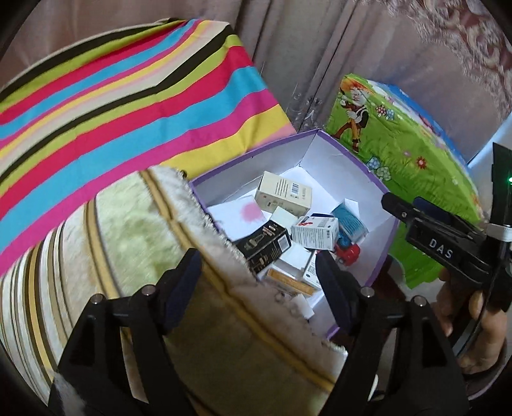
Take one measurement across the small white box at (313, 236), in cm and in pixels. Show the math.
True size ~ 5.3 cm
Endpoints: (312, 248), (316, 216)
Apparent size = sqrt((316 - 312)**2 + (248 - 216)**2) = 32 px
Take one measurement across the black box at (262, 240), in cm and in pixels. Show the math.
True size ~ 5.2 cm
Endpoints: (256, 230), (275, 259)
Apparent size = sqrt((275 - 256)**2 + (259 - 230)**2) = 35 px
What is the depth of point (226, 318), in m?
0.10
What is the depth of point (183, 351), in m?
0.08
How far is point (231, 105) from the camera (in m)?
0.33
